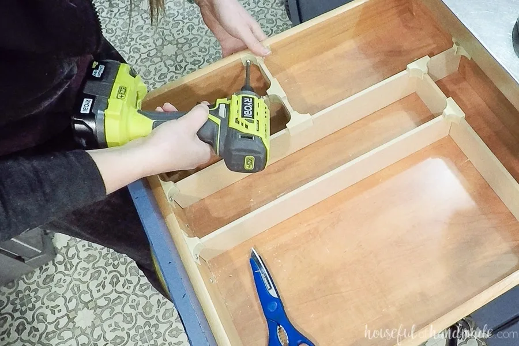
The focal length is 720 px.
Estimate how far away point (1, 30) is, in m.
0.730
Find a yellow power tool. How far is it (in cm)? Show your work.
Location: (131, 122)
Edge pixels: (77, 101), (269, 136)
Size in pixels = sqrt((269 - 77)^2 + (136 - 101)^2) = 195 px
Physical size ≈ 22.9 cm
Distance = focal length * physical size / size in pixels = 720 * 22.9 / 195 = 84.6 cm
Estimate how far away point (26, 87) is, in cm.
77.7
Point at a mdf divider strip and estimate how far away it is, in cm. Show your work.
Location: (319, 123)
Edge pixels: (166, 192), (457, 58)
Size in pixels = sqrt((457 - 166)^2 + (192 - 58)^2) = 320 px
Physical size ≈ 41.5 cm
Distance = focal length * physical size / size in pixels = 720 * 41.5 / 320 = 93.4 cm
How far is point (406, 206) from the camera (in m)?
0.898
